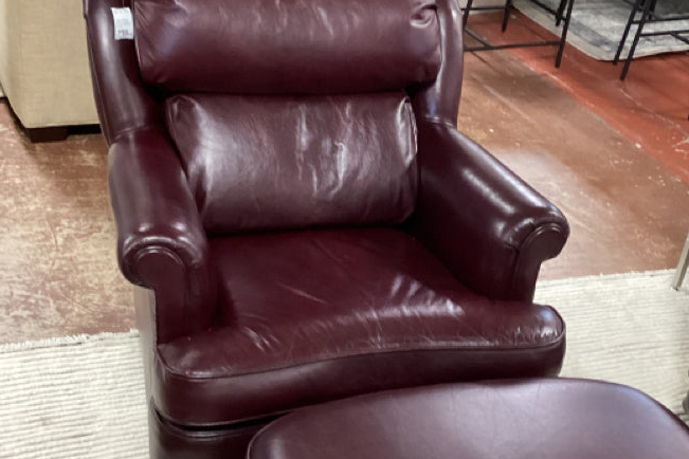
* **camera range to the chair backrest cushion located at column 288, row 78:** 8.8 ft
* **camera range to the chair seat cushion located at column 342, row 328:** 8.0 ft
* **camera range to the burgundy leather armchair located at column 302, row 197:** 8.8 ft
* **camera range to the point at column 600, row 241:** 11.8 ft
